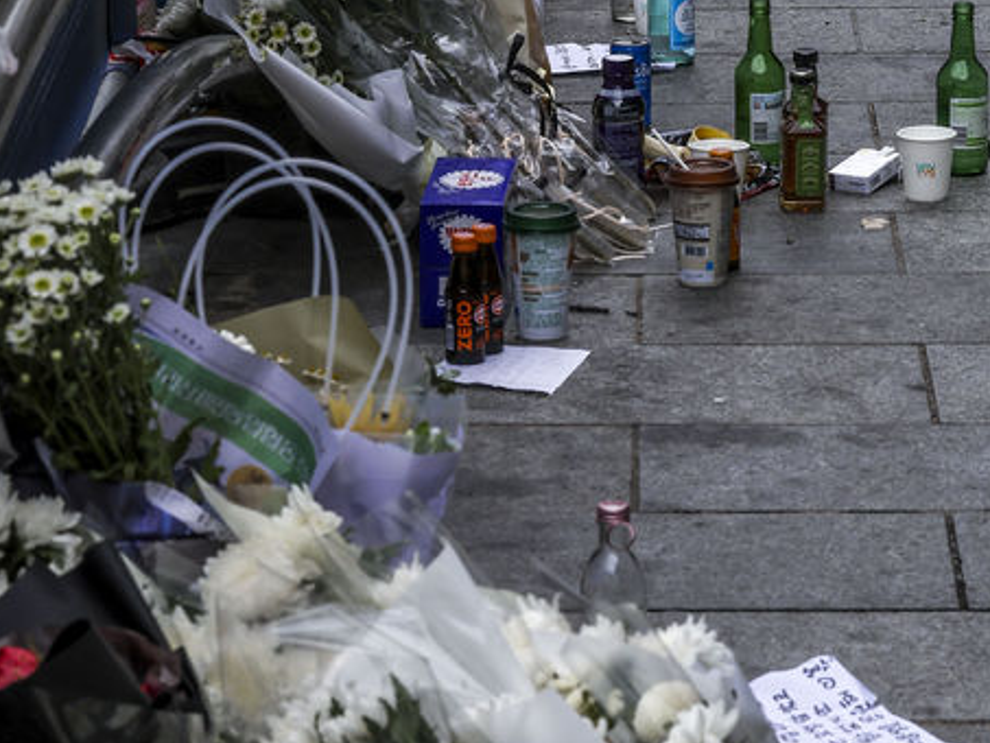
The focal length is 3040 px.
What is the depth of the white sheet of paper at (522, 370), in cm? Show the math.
Endpoints: (438, 366), (578, 370)
Physical size ≈ 22.9 cm
Apparent size = √((578 − 438)² + (370 − 366)²) = 140 px
Depth = focal length × physical size ÷ apparent size = 3040 × 22.9 ÷ 140 = 497.3 cm
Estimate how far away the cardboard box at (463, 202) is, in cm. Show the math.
Endpoints: (460, 156), (441, 329)
Physical size ≈ 29.3 cm
Apparent size = √((460 − 441)² + (329 − 156)²) = 174 px
Depth = focal length × physical size ÷ apparent size = 3040 × 29.3 ÷ 174 = 511.9 cm
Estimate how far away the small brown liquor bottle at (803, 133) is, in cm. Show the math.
Endpoints: (804, 53), (803, 213)
Physical size ≈ 29.8 cm
Apparent size = √((804 − 803)² + (213 − 53)²) = 160 px
Depth = focal length × physical size ÷ apparent size = 3040 × 29.8 ÷ 160 = 566.2 cm
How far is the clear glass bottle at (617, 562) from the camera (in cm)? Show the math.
Endpoints: (613, 500), (613, 608)
Physical size ≈ 13.3 cm
Apparent size = 608 − 500 = 108 px
Depth = focal length × physical size ÷ apparent size = 3040 × 13.3 ÷ 108 = 374.4 cm
